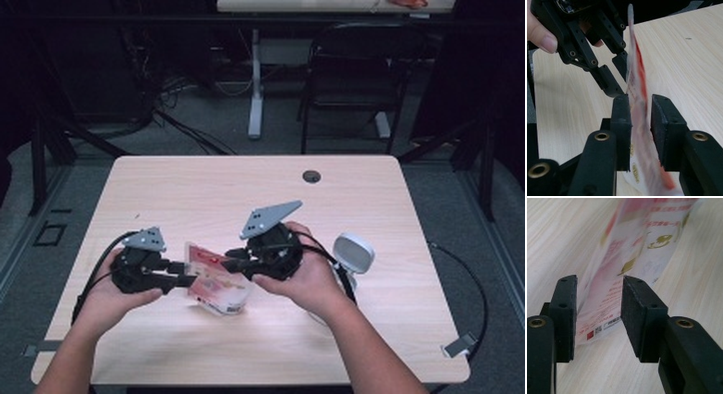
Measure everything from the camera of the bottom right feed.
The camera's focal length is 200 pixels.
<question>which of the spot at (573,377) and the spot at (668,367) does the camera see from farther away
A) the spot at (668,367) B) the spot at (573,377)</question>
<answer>B)</answer>
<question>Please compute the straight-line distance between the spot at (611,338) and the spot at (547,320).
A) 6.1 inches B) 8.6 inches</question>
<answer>A)</answer>
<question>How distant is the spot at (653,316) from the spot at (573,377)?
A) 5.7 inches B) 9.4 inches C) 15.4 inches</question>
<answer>A)</answer>
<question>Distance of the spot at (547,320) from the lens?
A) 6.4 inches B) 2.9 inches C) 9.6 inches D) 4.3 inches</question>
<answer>B)</answer>
